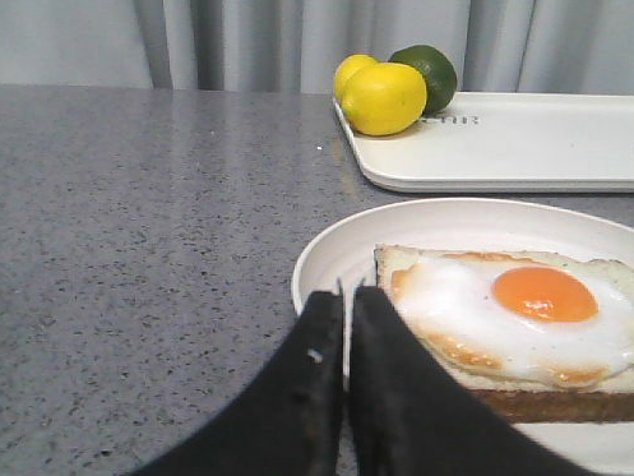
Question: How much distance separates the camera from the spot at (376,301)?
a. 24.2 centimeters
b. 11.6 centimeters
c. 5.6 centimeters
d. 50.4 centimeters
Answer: b. 11.6 centimeters

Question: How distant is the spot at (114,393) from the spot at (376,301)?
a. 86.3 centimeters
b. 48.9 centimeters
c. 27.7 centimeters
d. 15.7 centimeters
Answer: d. 15.7 centimeters

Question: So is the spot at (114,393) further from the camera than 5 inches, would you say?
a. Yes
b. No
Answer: a. Yes

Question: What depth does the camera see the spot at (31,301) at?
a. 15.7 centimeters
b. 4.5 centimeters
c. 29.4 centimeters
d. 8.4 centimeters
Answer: c. 29.4 centimeters

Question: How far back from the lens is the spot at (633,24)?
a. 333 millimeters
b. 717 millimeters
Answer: b. 717 millimeters

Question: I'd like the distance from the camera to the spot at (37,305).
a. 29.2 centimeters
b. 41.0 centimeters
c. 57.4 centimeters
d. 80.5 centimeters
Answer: a. 29.2 centimeters

